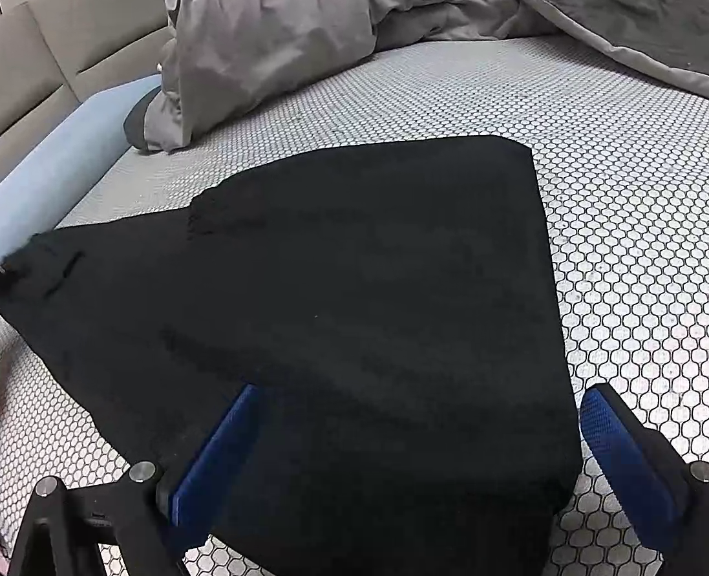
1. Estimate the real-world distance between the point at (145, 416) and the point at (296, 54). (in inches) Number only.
21.9
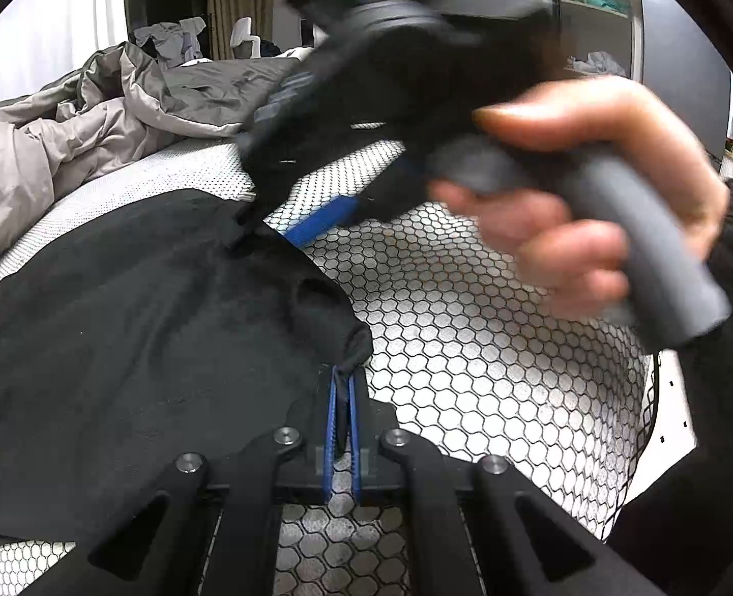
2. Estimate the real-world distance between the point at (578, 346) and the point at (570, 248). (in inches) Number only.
3.9
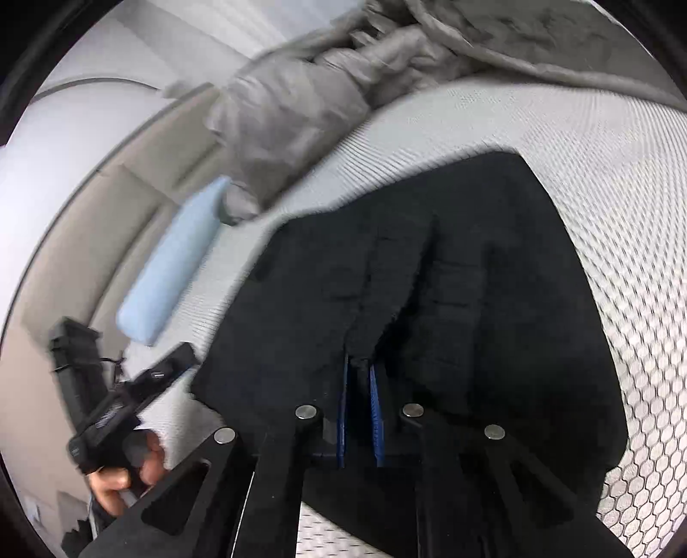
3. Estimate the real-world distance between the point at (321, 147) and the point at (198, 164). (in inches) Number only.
45.6
